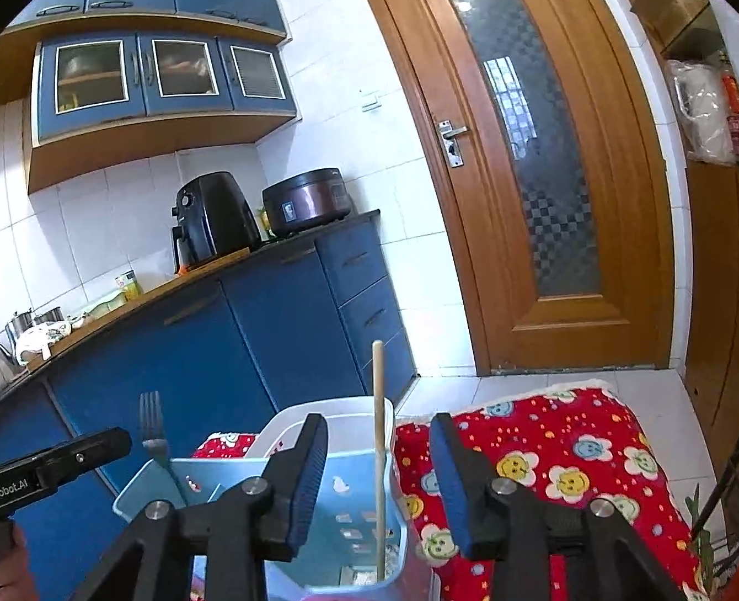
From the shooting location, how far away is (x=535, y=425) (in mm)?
289

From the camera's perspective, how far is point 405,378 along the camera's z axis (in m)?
1.469

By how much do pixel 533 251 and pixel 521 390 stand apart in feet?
1.796

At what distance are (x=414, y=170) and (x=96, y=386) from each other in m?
1.206

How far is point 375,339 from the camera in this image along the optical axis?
4.232 feet

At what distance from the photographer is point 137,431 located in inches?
20.12

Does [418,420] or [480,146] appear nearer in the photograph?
[418,420]

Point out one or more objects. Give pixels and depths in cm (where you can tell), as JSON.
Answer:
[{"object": "pale wooden chopstick", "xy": [377, 439]}, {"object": "fork", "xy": [152, 433], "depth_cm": 19.1}]

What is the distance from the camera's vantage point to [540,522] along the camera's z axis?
5.7cm

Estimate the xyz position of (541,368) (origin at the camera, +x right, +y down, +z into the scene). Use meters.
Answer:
(0.713, 0.269, 1.250)

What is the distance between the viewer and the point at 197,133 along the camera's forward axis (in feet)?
3.490

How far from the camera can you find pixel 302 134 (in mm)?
1374

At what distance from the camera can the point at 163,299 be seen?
0.609 meters

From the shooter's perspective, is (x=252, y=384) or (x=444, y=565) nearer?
(x=444, y=565)

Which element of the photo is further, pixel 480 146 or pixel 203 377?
pixel 480 146

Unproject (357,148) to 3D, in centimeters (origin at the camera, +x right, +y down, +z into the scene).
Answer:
(-5.3, -62.8, 129.2)

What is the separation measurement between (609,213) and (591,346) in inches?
20.38

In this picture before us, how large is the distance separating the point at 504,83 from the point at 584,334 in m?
0.976
